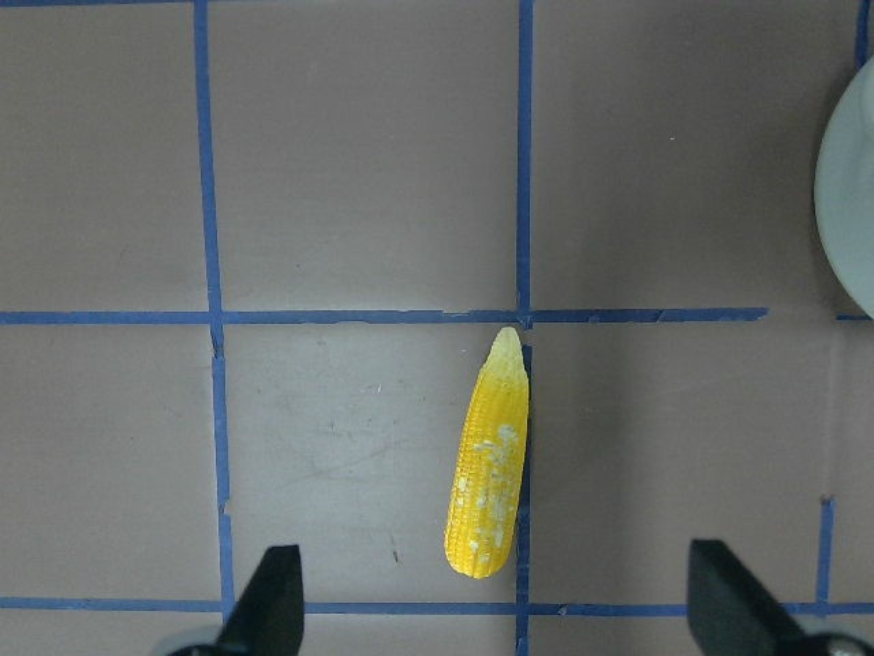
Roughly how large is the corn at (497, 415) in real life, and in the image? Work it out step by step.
Real span ≈ 18.4 cm
Opposite edges: (472, 575), (511, 328)
Span in pixels = √((511 − 472)² + (575 − 328)²) = 250 px
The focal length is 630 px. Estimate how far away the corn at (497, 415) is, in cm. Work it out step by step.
Distance = focal length × real span / span in pixels = 630 × 18.4 / 250 = 46.4 cm
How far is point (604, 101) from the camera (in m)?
0.466
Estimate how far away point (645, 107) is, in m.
0.466
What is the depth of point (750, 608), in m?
0.116
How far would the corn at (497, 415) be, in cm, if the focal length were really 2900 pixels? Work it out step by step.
Distance = focal length × real span / span in pixels = 2900 × 18.4 / 250 = 213.4 cm
